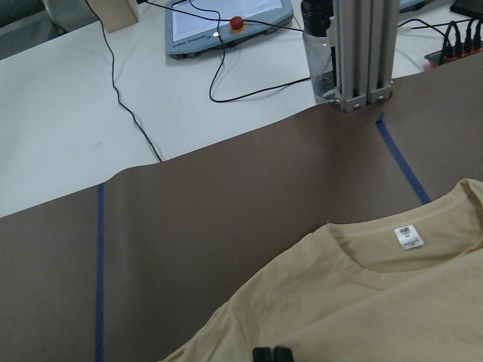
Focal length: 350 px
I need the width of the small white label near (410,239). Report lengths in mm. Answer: Looks like 22 mm.
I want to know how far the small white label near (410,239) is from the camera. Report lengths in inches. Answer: It's 14.4 in away.
